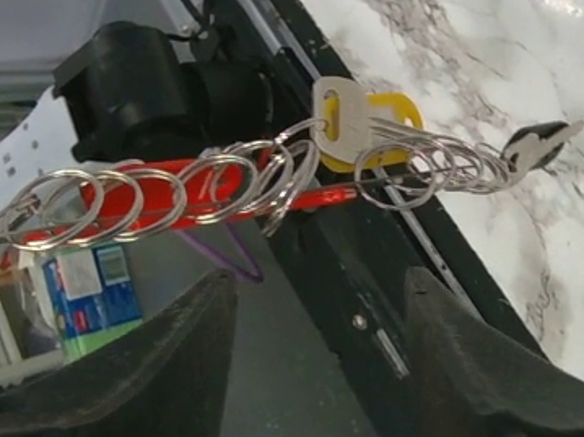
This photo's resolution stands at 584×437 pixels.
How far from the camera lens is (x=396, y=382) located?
1.445 feet

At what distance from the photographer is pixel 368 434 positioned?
1.559 feet

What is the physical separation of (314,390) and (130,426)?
1.481 feet

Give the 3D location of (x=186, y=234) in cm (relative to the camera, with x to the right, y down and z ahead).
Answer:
(-10.1, 1.5, 62.9)

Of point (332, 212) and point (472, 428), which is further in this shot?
point (332, 212)

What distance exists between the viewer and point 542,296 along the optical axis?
34.3cm

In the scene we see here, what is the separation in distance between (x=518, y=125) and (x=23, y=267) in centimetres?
68.1

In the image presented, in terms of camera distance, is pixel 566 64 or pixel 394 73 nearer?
pixel 566 64

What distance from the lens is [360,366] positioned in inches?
18.38

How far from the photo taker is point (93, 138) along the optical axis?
405 millimetres

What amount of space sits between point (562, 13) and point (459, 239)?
143 mm

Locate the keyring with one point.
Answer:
[121,200]

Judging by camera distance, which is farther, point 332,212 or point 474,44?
point 332,212

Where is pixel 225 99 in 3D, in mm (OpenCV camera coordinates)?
(-46, -83, 450)

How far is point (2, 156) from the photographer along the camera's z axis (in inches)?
17.94

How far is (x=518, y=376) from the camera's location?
81 millimetres

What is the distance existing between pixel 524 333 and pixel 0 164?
36.3 cm

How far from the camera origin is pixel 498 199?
353 mm
